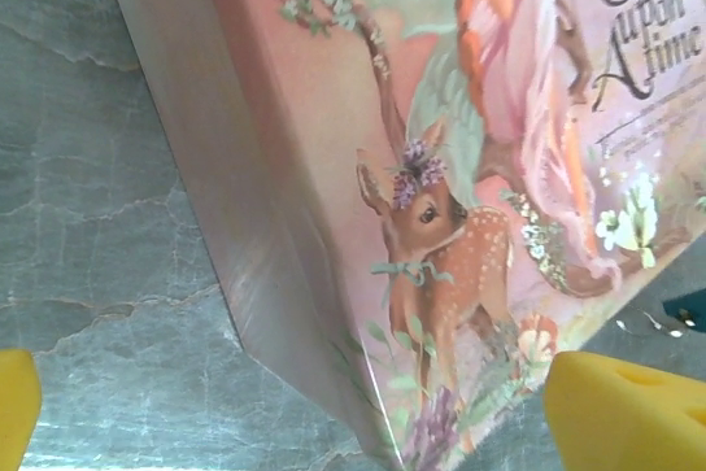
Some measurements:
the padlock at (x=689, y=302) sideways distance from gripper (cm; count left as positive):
-29
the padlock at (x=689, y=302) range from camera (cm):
36
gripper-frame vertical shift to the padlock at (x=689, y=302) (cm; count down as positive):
16
